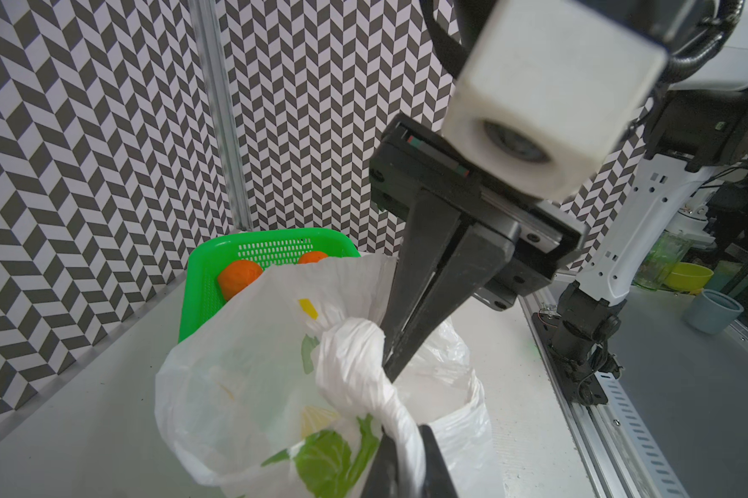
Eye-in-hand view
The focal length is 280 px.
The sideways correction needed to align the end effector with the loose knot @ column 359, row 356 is 0.012m left.
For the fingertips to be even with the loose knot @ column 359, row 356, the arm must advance 0.013m.
